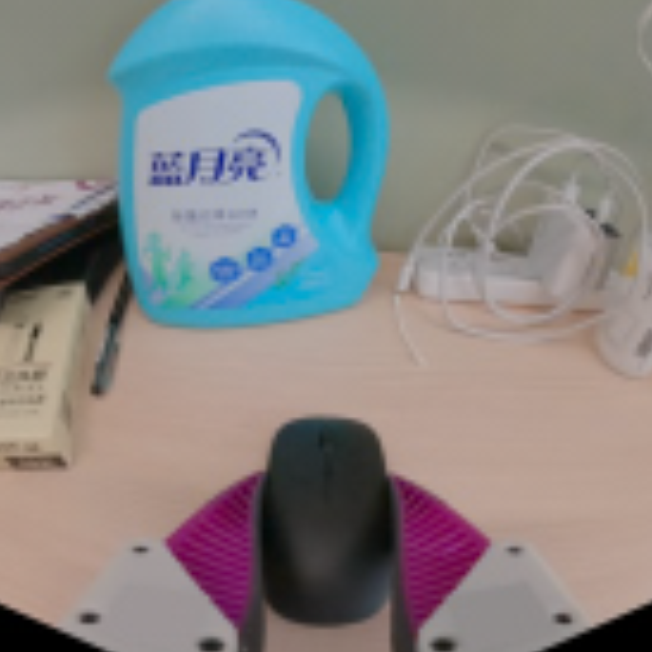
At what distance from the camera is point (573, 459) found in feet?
0.710

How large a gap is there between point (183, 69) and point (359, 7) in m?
0.164

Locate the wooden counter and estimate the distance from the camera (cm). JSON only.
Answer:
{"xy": [268, 392], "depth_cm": 24.9}

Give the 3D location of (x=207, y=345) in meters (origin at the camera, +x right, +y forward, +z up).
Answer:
(-0.081, 0.277, -0.013)

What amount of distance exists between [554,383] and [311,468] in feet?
0.690

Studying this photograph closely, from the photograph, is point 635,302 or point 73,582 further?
point 635,302

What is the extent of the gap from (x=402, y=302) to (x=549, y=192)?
0.553 feet

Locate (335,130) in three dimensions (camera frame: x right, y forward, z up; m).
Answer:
(0.008, 0.310, 0.157)

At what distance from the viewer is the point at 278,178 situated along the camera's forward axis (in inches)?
8.90

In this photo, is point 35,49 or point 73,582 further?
point 35,49

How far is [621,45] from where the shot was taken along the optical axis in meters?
0.218

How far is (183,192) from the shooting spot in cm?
22.0

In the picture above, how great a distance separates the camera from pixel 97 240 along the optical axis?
314 mm

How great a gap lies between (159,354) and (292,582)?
193 mm

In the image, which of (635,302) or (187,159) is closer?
(187,159)

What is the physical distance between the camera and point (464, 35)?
0.251 meters

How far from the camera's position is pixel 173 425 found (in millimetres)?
224

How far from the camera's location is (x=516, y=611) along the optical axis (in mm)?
68

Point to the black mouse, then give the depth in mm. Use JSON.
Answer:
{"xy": [326, 521], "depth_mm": 124}
